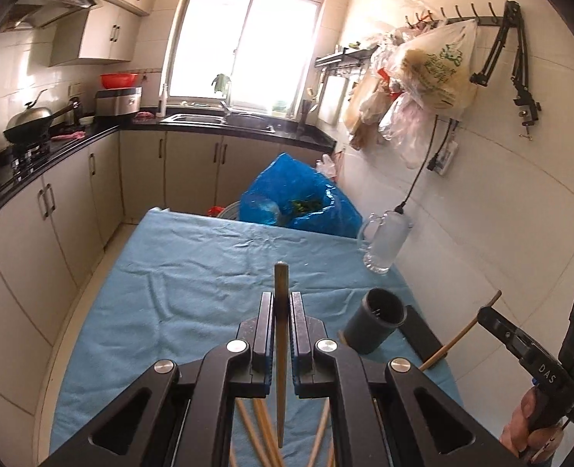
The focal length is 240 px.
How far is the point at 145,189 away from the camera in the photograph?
1.437 meters

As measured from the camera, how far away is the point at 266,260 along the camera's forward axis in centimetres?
53.1

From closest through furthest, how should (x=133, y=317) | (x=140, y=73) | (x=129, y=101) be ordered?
(x=133, y=317)
(x=129, y=101)
(x=140, y=73)

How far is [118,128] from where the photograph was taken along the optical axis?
1.139 metres

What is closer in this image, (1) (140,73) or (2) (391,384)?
(2) (391,384)

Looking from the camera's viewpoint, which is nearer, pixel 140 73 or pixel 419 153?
pixel 419 153

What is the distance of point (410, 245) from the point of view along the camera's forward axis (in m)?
0.738

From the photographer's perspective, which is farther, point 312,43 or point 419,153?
point 312,43

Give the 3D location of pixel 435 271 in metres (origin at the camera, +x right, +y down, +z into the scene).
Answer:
(0.448, 0.112, 0.605)

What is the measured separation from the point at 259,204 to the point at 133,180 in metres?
1.155

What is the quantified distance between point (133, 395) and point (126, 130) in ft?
5.467

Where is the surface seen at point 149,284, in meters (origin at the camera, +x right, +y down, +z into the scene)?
(-0.258, 0.094, 0.385)

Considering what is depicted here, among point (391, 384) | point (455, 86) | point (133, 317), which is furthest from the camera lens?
point (455, 86)

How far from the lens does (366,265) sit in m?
0.614

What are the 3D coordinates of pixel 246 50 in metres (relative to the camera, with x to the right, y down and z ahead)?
(-0.324, -1.520, 1.519)

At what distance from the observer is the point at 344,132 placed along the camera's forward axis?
1352mm

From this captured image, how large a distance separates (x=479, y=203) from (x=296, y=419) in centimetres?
63.5

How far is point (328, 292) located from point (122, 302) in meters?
0.410

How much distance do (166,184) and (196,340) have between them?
140.6 cm

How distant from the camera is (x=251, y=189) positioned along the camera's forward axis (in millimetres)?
793

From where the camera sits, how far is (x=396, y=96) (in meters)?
0.703

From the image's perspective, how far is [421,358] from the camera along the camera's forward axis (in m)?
0.381

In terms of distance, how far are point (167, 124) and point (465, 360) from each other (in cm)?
177.9
